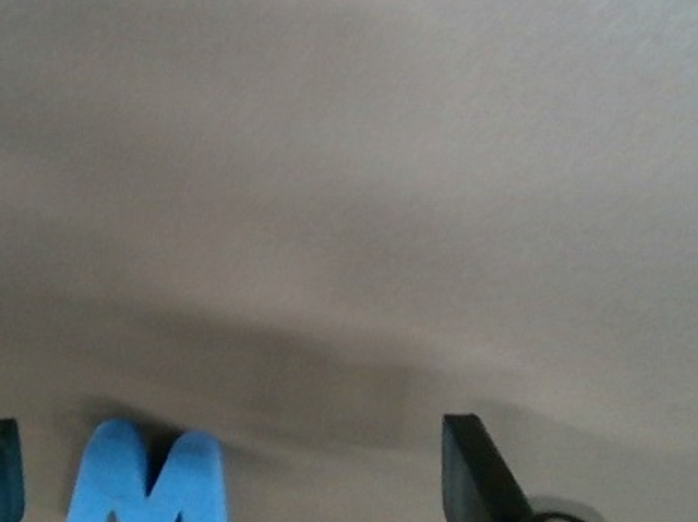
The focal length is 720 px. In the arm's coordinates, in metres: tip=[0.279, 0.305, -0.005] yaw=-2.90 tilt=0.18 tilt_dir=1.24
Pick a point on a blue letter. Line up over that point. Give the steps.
Blue letter: pixel (189, 497)
Spot straight below the gripper: (237, 417)
Error right in the picture ≈ -0.009 m
Error up in the picture ≈ -0.013 m
Picture right, in the arm's axes = (cos(yaw), sin(yaw)) = (cos(-2.90), sin(-2.90)) = (-0.971, -0.239)
Picture up, in the arm's axes = (-sin(yaw), cos(yaw)) = (0.239, -0.971)
Move = error right · picture right + error up · picture up = -0.009 · (-0.971, -0.239) + (-0.013) · (0.239, -0.971) = (0.006, 0.015) m
Goal = tip + move = (0.279, 0.305) + (0.006, 0.015) = (0.285, 0.320) m
Length of the move = √(0.006² + 0.015²) = 0.016 m
Already lined up (within 0.02 m)? 0.016 < 0.02, so yes
